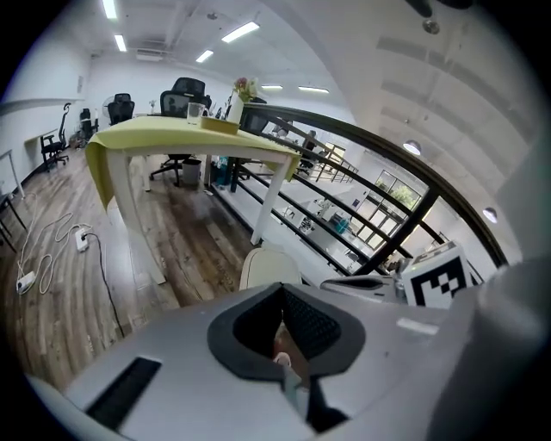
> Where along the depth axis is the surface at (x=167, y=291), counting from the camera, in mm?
It's about 532mm away.
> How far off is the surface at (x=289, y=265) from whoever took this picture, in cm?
Close to 50.7cm.
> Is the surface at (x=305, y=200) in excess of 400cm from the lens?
Nope
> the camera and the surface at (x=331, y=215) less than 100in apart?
Nope
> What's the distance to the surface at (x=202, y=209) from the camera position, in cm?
The depth is 115.1cm.
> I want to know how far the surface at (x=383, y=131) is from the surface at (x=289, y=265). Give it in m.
Straight line: 5.832m.
